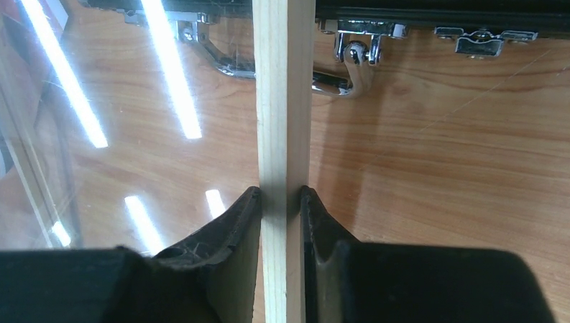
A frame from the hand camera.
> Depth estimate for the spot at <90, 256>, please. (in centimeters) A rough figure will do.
It's roughly 3 cm from the lens.
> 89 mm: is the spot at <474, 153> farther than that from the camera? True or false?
True
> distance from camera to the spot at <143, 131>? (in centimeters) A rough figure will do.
The spot at <143, 131> sits about 26 cm away.
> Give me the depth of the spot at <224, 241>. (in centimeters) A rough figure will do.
It's roughly 8 cm from the lens.
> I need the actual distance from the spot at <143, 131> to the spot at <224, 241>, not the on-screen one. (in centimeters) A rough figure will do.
Roughly 21 cm.
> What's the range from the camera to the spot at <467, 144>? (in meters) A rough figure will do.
It's about 0.14 m away.
